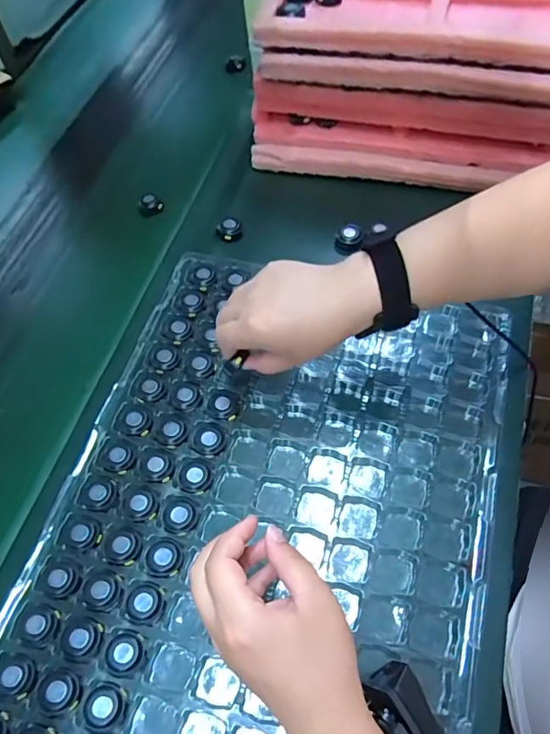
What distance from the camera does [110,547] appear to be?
37.0cm

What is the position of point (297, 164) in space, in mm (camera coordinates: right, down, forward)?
(30, -235, 659)

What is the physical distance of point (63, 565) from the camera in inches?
14.22

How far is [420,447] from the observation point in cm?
42.1

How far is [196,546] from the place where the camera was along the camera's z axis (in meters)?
0.367

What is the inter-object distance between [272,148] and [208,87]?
0.277 meters

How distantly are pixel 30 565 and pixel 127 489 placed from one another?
0.315 feet

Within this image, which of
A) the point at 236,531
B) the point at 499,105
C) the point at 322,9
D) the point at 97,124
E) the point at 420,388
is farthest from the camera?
the point at 97,124

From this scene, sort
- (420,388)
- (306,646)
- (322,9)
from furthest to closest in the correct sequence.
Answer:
(322,9) → (420,388) → (306,646)

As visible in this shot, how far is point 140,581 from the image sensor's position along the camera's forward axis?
351 mm

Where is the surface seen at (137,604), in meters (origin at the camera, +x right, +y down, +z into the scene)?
(-0.107, 0.187, 0.340)

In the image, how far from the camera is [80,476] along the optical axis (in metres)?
0.412

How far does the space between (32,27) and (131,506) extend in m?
1.550

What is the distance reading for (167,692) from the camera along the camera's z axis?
30.7cm

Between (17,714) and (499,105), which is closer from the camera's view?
(17,714)

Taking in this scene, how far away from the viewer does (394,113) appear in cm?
61.1

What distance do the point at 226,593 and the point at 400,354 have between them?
1.053 ft

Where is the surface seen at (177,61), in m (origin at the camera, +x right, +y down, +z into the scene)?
(-0.159, -0.477, 0.918)

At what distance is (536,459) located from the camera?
1035 mm

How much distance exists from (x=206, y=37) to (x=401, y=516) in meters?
0.906

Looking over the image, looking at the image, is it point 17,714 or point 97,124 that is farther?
point 97,124

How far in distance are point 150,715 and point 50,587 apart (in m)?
0.125

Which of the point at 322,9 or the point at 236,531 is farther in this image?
the point at 322,9
